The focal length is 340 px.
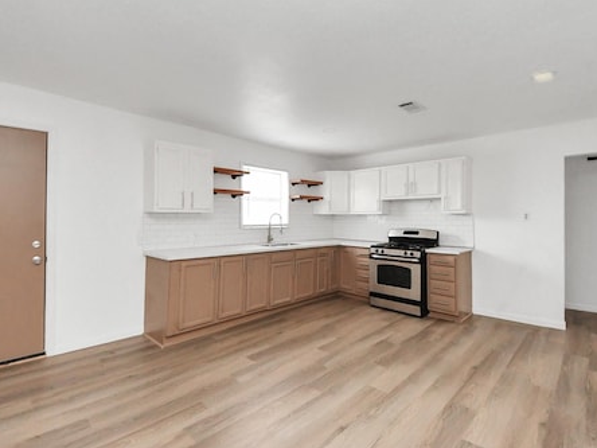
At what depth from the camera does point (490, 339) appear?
362 cm

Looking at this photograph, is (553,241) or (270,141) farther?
(270,141)

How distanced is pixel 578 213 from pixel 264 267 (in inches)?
176

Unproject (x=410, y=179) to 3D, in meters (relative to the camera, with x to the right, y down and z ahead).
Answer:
(1.65, -0.66, 4.98)

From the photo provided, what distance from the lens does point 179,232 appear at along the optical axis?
4.15 m

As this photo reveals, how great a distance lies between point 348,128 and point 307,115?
0.75m

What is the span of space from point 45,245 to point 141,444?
7.08 ft

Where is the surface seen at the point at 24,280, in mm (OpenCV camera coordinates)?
(-2441, 502, 3059)

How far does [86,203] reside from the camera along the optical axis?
3374mm

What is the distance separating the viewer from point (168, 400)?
2.43 metres

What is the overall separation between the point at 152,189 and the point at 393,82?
2.66m

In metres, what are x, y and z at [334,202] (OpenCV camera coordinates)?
(0.62, -0.37, 5.83)

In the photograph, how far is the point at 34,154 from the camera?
308cm

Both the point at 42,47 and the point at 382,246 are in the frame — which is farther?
the point at 382,246

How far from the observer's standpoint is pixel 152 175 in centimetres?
370

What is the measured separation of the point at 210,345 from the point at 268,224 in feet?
7.28

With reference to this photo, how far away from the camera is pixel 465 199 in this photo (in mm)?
4529

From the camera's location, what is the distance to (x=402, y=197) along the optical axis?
5.06m

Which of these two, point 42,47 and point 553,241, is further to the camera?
point 553,241

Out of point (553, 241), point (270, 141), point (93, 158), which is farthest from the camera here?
point (270, 141)

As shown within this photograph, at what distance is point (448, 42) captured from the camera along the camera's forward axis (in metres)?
2.15

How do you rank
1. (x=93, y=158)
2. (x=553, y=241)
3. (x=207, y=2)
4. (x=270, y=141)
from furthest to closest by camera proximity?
1. (x=270, y=141)
2. (x=553, y=241)
3. (x=93, y=158)
4. (x=207, y=2)

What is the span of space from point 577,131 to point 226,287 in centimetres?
442
